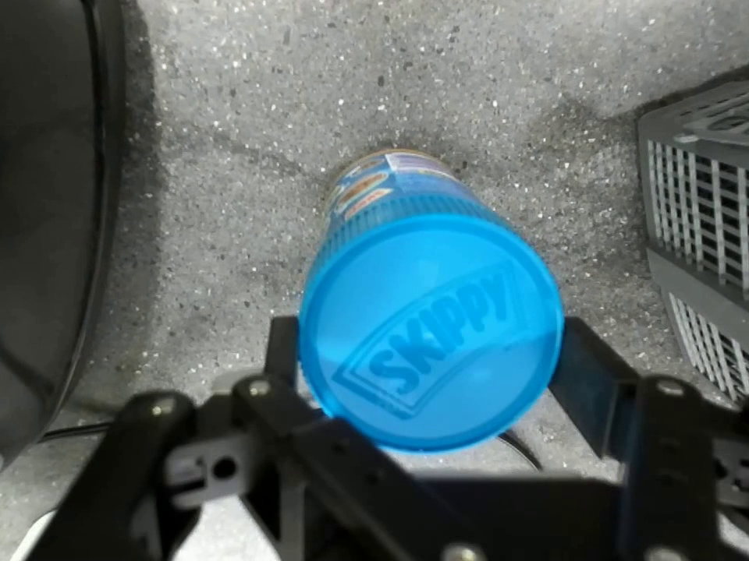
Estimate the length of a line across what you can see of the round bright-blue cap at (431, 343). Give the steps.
Actual span: about 7.1 cm
Opposite edges: (431, 214), (431, 452)
Span in pixels = 452 - 214 = 238 px
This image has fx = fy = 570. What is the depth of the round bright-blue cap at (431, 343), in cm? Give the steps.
Depth = focal length * actual span / span in pixels = 570 * 7.1 / 238 = 17.0 cm
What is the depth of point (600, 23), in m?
0.252
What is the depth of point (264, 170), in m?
0.278
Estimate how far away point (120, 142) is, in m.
0.252
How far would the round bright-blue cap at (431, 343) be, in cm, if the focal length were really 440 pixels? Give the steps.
Depth = focal length * actual span / span in pixels = 440 * 7.1 / 238 = 13.1 cm
